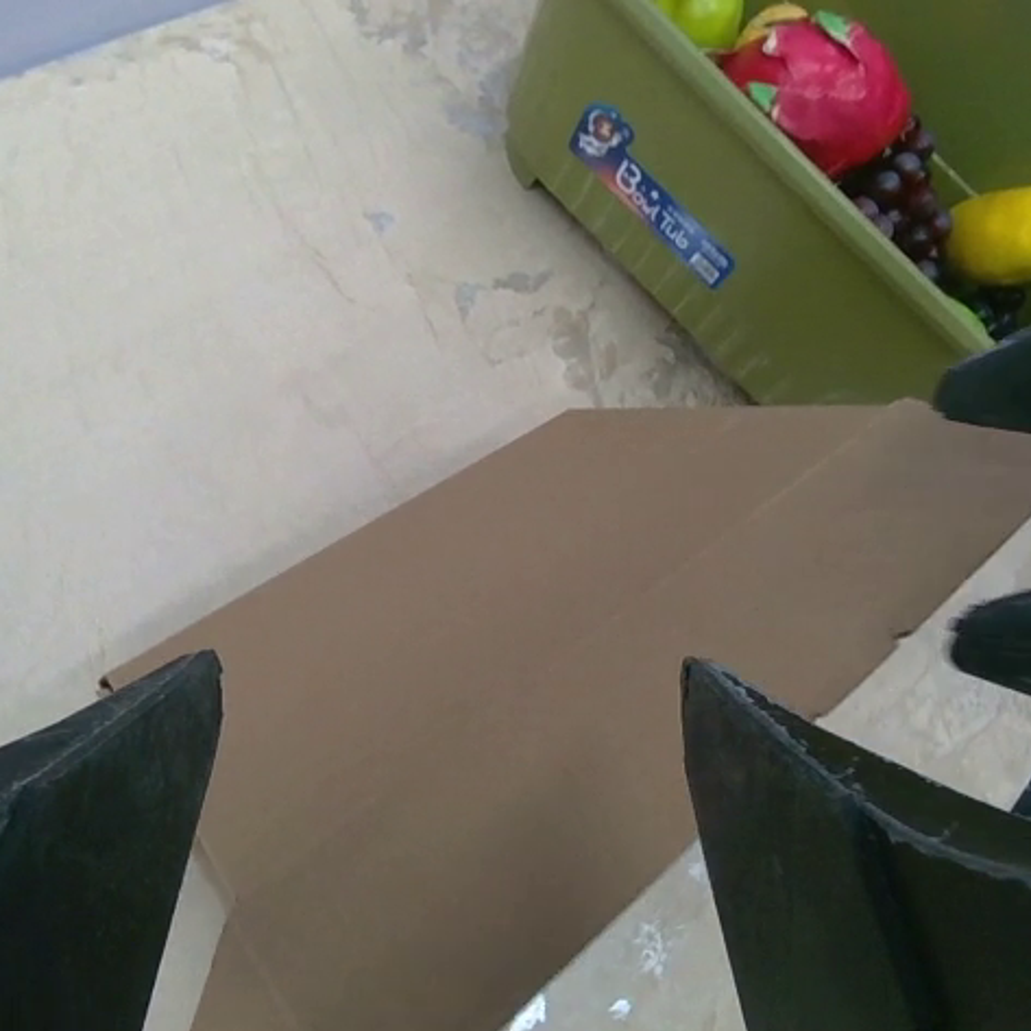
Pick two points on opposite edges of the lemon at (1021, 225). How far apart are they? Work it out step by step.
Actual size: about 5.9 cm
Edge pixels: (1021, 188), (1021, 282)
Size in pixels = 282 - 188 = 94 px
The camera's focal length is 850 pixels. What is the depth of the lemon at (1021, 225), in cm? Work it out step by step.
Distance from the camera = focal length * actual size / size in pixels = 850 * 5.9 / 94 = 53.4 cm
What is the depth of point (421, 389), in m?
0.485
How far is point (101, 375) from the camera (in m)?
0.433
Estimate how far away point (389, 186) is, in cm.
52.4
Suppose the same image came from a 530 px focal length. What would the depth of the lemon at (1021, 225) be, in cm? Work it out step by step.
Distance from the camera = focal length * actual size / size in pixels = 530 * 5.9 / 94 = 33.3 cm
